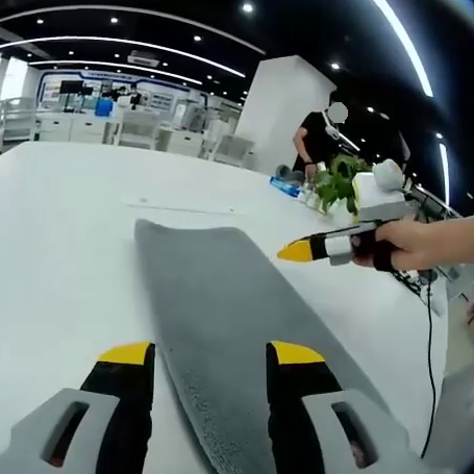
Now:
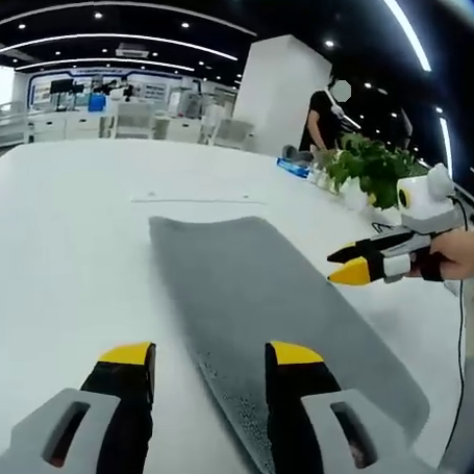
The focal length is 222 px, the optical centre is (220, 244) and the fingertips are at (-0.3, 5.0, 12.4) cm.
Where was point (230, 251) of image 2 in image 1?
[205, 254]
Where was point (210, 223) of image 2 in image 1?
[191, 229]
